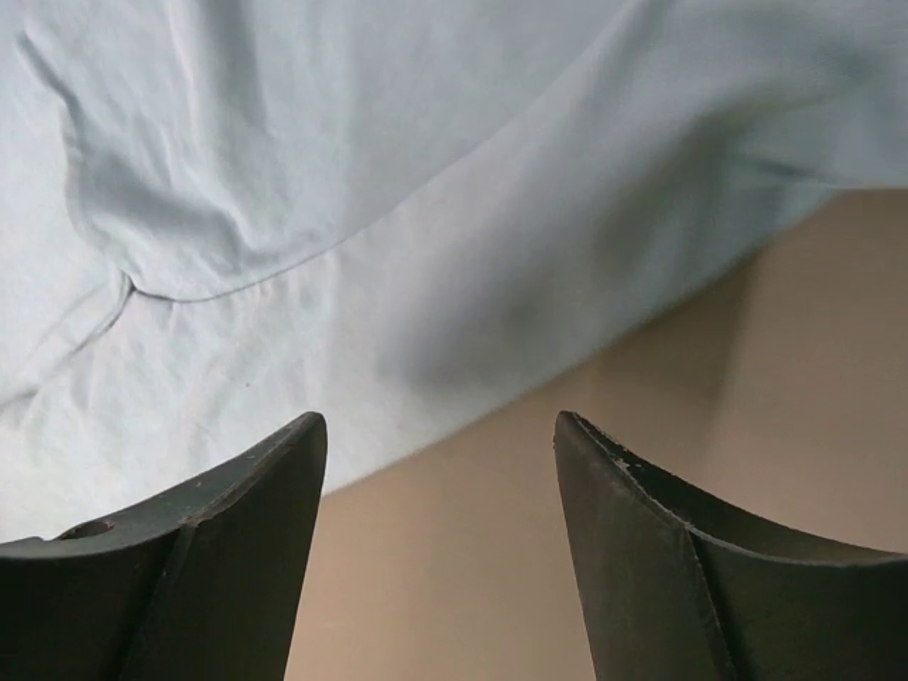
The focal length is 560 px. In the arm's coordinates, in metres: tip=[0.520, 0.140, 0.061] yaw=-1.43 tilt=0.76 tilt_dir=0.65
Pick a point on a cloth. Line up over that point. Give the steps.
Cloth: pixel (373, 213)
Going straight down, the gripper lands at: (483, 388)
Gap right in the picture ≈ -0.037 m
Gap up in the picture ≈ 0.054 m
Picture right, in the arm's axes = (cos(yaw), sin(yaw)) = (cos(-1.43), sin(-1.43)) = (0.140, -0.990)
Picture up, in the arm's axes = (-sin(yaw), cos(yaw)) = (0.990, 0.140)
Move = gap right × picture right + gap up × picture up = -0.037 × (0.140, -0.990) + 0.054 × (0.990, 0.140) = (0.048, 0.044) m
Goal = tip + move = (0.520, 0.140) + (0.048, 0.044) = (0.568, 0.184) m
Distance to move = √(0.048² + 0.044²) = 0.065 m
Already lined up (within 0.02 m)? 0.065 ≥ 0.02, so no
